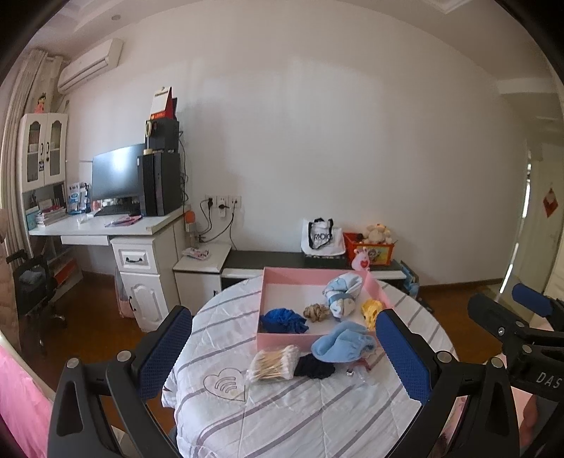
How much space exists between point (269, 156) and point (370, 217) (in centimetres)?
76.5

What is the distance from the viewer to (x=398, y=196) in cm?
131.8

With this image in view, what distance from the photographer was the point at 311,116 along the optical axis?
119.6 cm

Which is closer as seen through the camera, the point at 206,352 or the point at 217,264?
the point at 206,352

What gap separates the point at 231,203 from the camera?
4.806 feet

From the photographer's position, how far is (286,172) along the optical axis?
4.428 feet

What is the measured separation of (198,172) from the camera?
4.624 ft

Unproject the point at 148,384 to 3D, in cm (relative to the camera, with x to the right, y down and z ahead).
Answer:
(-4.8, 5.0, 6.0)

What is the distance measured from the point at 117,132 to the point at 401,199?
233.4cm

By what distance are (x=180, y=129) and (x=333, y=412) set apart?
170.9cm

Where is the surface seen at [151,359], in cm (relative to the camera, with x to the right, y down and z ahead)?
(-4.8, 4.2, 6.6)

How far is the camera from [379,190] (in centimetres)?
131.9

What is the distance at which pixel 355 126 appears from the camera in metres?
1.188

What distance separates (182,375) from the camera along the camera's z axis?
0.347 meters

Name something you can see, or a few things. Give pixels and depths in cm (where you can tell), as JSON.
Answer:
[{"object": "dark blue scrunchie", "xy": [283, 320], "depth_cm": 49.9}, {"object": "brown scrunchie", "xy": [316, 313]}, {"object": "light blue cloth", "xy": [340, 347]}, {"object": "pink tray", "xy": [282, 338]}, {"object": "rolled pale blue cloth", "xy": [343, 295], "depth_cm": 54.2}, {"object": "round striped table", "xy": [282, 415], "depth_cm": 28.9}]

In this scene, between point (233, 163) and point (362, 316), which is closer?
point (362, 316)

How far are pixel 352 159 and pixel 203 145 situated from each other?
3.223ft

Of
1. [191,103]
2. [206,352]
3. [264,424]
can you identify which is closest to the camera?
[264,424]
